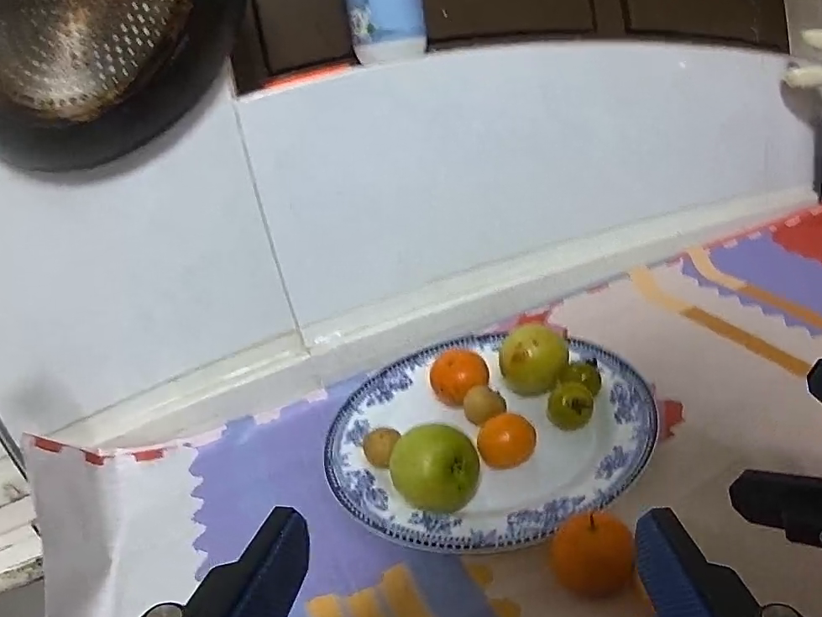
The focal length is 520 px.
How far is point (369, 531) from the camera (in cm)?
28.3
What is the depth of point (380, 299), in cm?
41.2
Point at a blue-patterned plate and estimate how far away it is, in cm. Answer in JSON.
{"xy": [582, 468], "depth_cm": 29.4}
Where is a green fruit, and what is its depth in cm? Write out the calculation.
Position in the image: (432, 465)
Opposite edges: (390, 462), (479, 472)
Size in pixels = sqrt((479 - 390)^2 + (472 - 462)^2) = 90 px
Actual size ≈ 4.9 cm
Distance = focal length * actual size / size in pixels = 520 * 4.9 / 90 = 28.3 cm
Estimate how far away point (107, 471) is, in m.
0.32
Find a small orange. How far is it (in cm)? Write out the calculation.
Position in the image: (507, 438)
Opposite edges: (506, 413), (506, 468)
Size in pixels = 468 - 413 = 55 px
Actual size ≈ 3.3 cm
Distance = focal length * actual size / size in pixels = 520 * 3.3 / 55 = 31.2 cm
